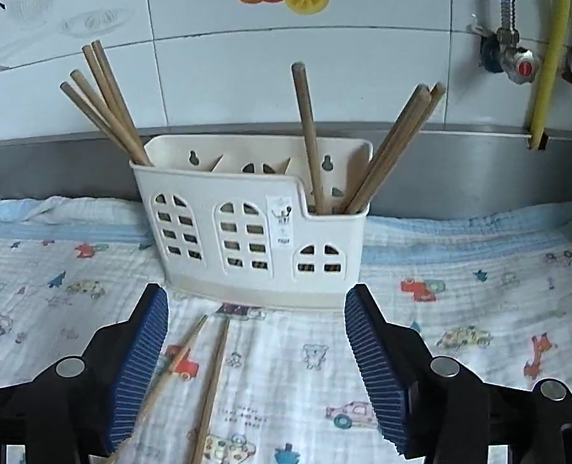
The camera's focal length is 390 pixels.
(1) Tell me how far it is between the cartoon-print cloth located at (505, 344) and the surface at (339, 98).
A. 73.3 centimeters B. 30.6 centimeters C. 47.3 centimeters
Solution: B
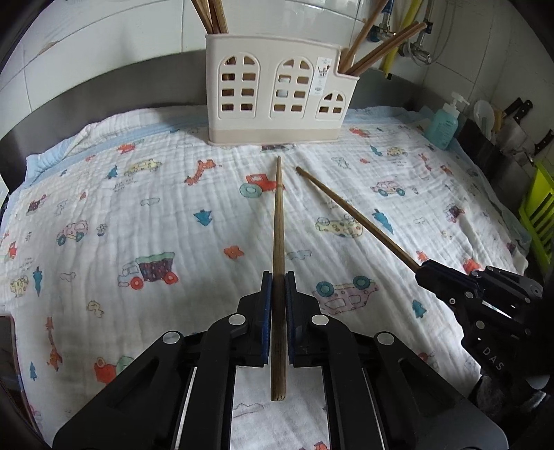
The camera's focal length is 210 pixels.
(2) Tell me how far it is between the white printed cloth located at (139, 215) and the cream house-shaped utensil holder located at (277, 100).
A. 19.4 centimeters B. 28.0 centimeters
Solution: A
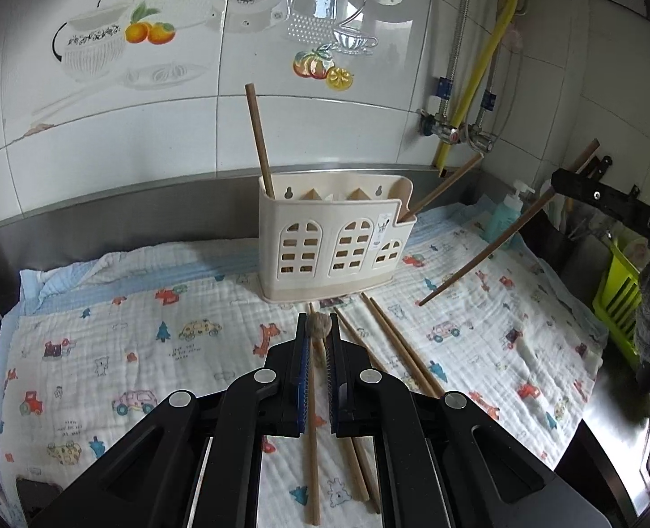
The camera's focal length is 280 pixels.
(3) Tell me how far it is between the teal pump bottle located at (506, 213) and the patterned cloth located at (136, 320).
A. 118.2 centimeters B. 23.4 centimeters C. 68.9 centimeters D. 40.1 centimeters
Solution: C
